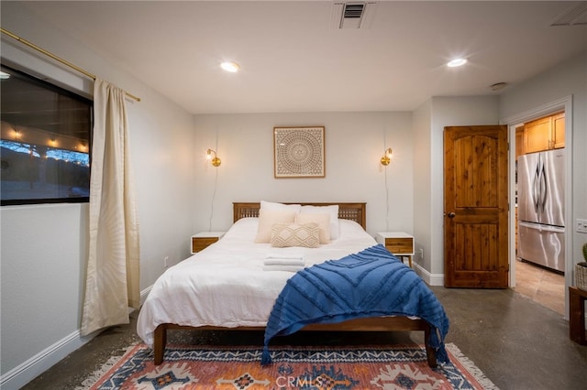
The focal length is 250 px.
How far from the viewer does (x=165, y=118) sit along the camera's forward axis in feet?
10.5

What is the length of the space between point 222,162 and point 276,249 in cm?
201

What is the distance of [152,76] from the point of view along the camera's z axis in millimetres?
2637

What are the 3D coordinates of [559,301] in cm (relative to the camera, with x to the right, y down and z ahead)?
(298, 120, 275)

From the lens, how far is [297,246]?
2686mm

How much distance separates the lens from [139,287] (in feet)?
8.48

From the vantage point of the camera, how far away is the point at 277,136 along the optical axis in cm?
389

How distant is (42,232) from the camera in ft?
5.69

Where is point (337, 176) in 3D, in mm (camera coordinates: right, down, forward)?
(709, -300, 3906)

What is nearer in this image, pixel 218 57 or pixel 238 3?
pixel 238 3

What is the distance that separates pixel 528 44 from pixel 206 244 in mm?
4039

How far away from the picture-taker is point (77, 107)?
210 cm

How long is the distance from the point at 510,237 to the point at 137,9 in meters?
4.50

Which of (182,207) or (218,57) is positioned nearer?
(218,57)

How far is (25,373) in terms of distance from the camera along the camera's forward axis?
1.61 metres

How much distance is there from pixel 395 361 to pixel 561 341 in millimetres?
1499

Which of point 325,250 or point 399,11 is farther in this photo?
point 325,250

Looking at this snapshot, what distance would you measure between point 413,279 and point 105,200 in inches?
104

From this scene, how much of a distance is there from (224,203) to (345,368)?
9.53 ft

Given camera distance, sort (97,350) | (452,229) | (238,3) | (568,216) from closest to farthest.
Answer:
(238,3)
(97,350)
(568,216)
(452,229)

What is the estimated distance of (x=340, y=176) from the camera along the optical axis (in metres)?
3.90

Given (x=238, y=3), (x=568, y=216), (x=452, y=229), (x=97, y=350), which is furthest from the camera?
(x=452, y=229)

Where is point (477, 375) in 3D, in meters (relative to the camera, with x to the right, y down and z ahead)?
(1.25, 1.23, 1.67)
